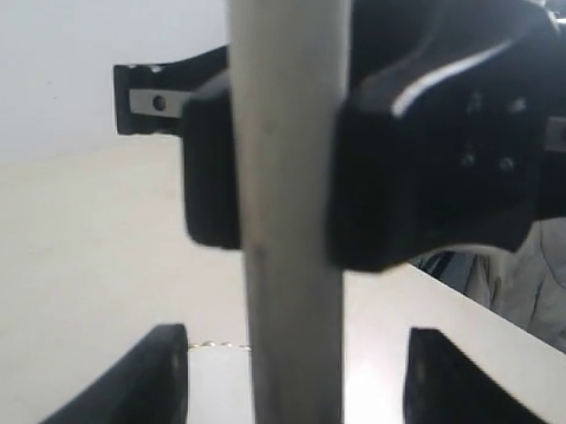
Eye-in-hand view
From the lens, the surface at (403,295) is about 80.4 cm away.
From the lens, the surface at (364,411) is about 53.7 cm away.
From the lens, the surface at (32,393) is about 40.2 cm away.
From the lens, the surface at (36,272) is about 51.8 cm away.
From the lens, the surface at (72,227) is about 60.5 cm away.
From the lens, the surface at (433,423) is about 9.9 cm away.
